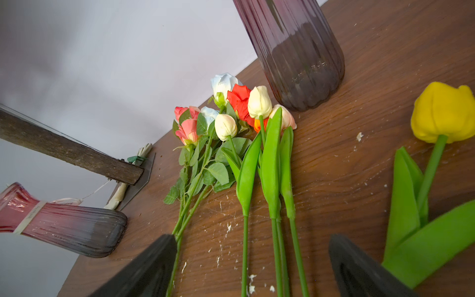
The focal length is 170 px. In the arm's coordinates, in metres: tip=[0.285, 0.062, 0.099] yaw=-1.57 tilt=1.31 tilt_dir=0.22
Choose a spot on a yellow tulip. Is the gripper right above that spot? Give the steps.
Yellow tulip: pixel (442, 113)
Where the gripper would land: (315, 272)
Error right in the picture: about 0.129 m
Error up in the picture: about 0.075 m
Picture right, in the arm's axes = (cos(yaw), sin(yaw)) = (cos(-1.57), sin(-1.57)) = (0.001, -1.000)
Picture up, in the arm's axes = (-sin(yaw), cos(yaw)) = (1.000, 0.001)
Move = error right * picture right + error up * picture up = 0.129 * (0.001, -1.000) + 0.075 * (1.000, 0.001) = (0.075, -0.129) m
New position = tip + move = (0.285, 0.062) + (0.075, -0.129) = (0.360, -0.067) m
Distance to move = sqrt(0.075^2 + (-0.129)^2) = 0.149 m
Lined up (within 0.02 m)? 0.149 >= 0.02, so no
